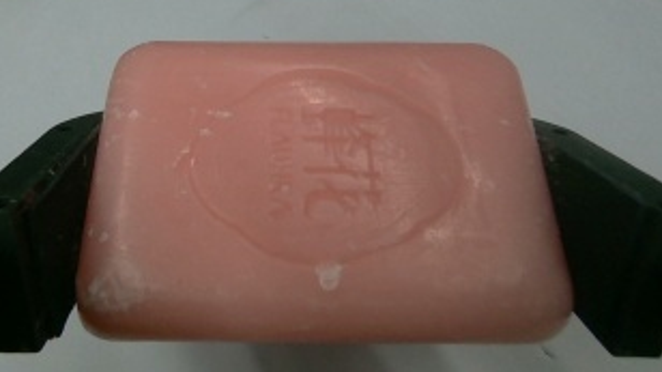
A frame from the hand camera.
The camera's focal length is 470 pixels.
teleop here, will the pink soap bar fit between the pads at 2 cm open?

No.

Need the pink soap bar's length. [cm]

7.6 cm.

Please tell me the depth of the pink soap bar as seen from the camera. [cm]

7.4 cm.

